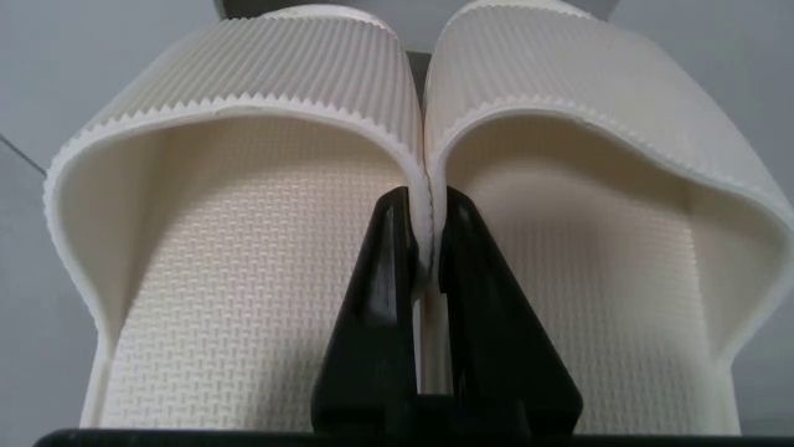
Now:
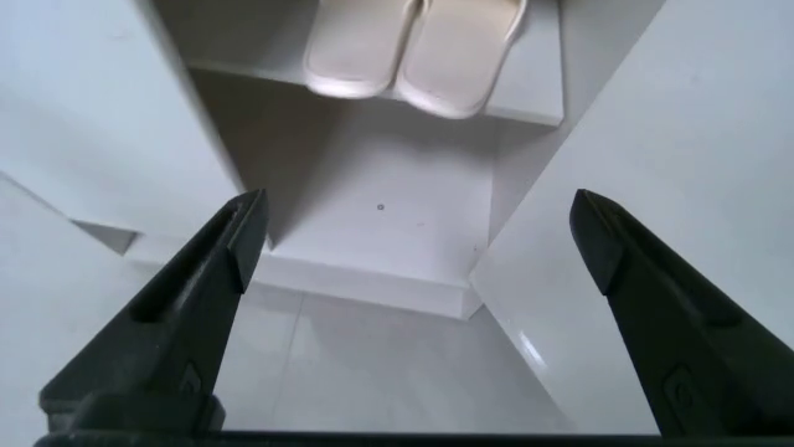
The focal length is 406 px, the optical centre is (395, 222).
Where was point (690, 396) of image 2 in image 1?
on the gripper
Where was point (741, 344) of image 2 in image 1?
on the gripper
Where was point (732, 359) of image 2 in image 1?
on the gripper
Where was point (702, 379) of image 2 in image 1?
on the gripper
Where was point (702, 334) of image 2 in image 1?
on the gripper
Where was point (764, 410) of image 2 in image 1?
on the gripper
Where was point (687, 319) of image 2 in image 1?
on the gripper
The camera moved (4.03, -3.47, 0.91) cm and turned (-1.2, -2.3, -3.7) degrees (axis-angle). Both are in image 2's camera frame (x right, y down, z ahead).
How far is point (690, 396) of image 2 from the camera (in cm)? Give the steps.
Match in image 1: it moves with the camera, so can't triangulate
Depth by eye ≈ 7.5 cm
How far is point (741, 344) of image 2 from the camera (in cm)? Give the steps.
Match in image 1: it moves with the camera, so can't triangulate
Depth by eye ≈ 7.0 cm
